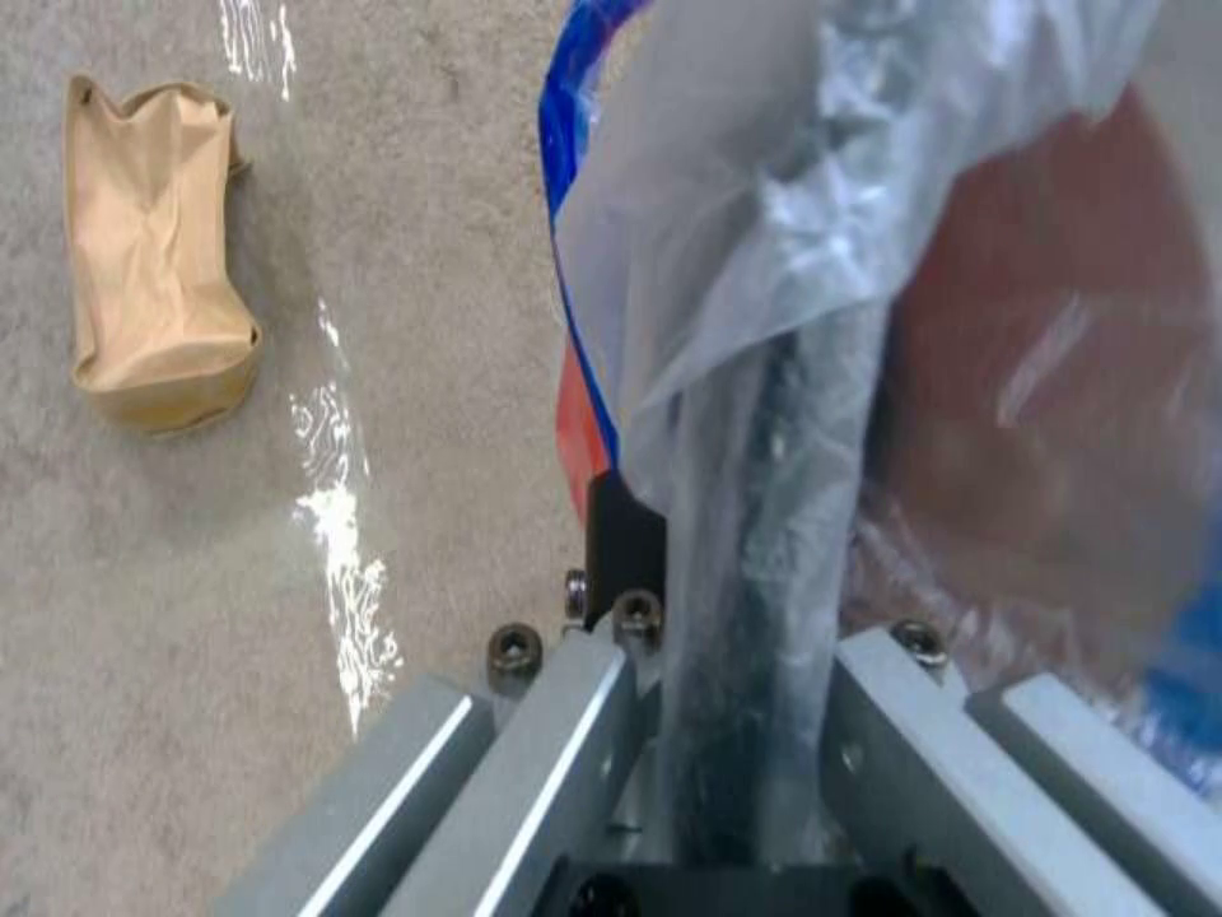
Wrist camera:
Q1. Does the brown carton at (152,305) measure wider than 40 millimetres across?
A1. Yep

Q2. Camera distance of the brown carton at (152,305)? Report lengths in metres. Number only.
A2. 0.342

